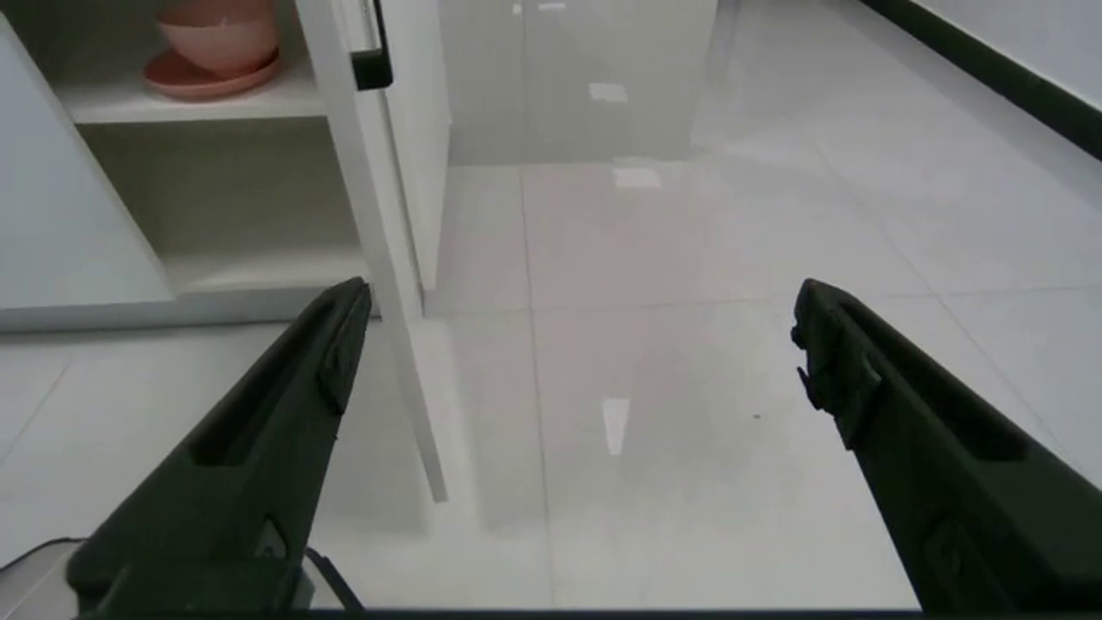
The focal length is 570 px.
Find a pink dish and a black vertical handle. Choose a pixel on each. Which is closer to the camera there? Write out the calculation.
Pink dish: pixel (178, 78), depth ≈ 71.9 cm
Black vertical handle: pixel (372, 69), depth ≈ 35.0 cm
Compare the depths: 35.0 < 71.9
Closer to the camera: black vertical handle
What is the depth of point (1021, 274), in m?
1.120
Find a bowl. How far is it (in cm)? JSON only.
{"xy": [219, 31], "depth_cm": 67.7}
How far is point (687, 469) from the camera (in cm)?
79.9
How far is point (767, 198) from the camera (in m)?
1.274
